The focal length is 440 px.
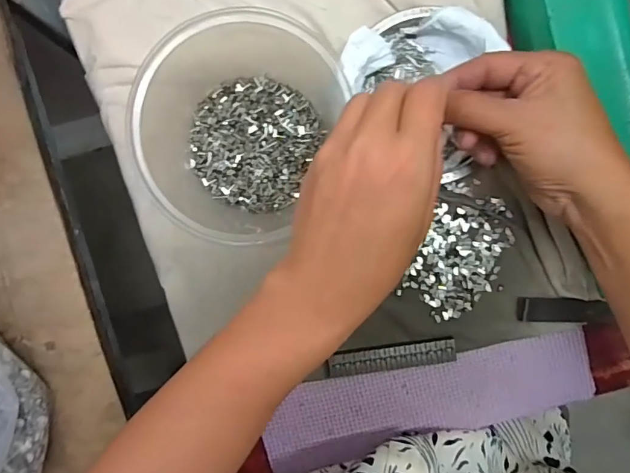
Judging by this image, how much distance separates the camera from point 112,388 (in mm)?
330

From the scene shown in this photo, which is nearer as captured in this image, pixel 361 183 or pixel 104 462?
pixel 361 183

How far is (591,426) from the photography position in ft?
3.578

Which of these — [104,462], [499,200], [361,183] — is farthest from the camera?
[499,200]

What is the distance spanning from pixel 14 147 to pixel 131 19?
0.128 m

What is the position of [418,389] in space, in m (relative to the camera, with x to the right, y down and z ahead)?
(0.084, 0.124, 0.356)

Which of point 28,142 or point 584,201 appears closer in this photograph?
point 584,201

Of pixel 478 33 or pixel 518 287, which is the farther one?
pixel 518 287

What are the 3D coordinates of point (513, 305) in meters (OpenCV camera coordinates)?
(0.157, 0.055, 0.346)

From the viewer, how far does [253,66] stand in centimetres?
33.5

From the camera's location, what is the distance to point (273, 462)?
14.07 inches

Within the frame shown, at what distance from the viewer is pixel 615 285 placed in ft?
0.869

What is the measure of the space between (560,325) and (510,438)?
0.425 feet

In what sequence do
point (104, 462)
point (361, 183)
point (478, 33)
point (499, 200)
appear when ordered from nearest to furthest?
point (361, 183) → point (104, 462) → point (478, 33) → point (499, 200)

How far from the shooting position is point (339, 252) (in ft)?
0.680

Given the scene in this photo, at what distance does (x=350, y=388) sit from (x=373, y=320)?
6.0cm

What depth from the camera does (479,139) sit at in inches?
10.83

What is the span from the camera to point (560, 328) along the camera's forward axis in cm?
35.0

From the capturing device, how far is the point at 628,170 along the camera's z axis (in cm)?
24.0

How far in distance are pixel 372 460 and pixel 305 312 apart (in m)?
0.143

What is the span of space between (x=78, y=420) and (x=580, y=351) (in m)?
0.393

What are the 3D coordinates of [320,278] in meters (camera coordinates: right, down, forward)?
(0.003, 0.020, 0.211)

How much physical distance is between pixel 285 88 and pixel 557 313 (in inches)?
10.75
